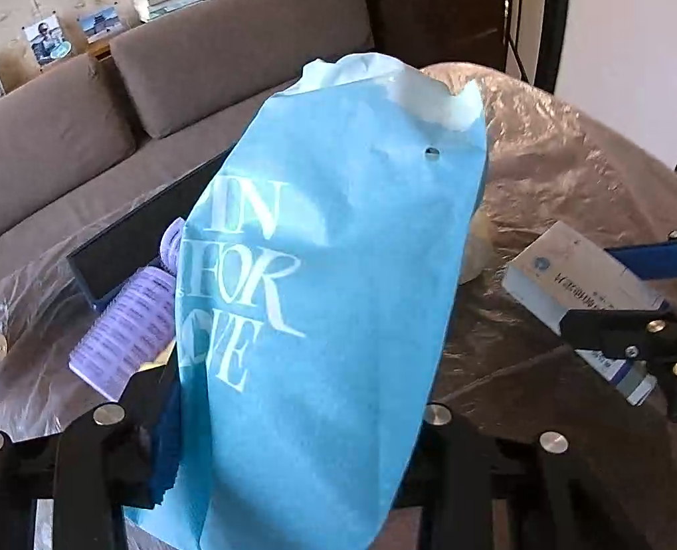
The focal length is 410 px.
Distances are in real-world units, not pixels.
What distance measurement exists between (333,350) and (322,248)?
2.1 cm

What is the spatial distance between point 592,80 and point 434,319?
1124 millimetres

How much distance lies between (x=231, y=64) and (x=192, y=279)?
124.6cm

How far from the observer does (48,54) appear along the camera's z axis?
0.897m

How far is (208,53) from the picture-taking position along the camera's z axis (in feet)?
3.469

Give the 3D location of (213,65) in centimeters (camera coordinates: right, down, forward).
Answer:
(-36.2, -63.7, 108.7)

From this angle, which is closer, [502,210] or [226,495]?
[226,495]

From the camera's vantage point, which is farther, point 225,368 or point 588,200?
point 588,200

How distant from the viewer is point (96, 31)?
0.960m

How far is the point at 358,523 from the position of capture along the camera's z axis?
7.2 centimetres

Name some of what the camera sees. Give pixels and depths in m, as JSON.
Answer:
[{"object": "box", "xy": [573, 281], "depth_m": 0.223}, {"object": "light blue paper bag", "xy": [313, 287], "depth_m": 0.083}]

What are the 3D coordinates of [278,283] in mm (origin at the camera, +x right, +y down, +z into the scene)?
(-13, 2, 86)

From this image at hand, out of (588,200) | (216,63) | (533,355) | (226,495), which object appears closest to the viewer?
(226,495)

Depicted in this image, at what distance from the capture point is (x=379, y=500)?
0.071 meters

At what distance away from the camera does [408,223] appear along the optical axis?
3.20 inches

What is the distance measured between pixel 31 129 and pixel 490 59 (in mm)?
1894

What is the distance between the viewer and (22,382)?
19.8 cm

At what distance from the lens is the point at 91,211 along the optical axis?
941mm
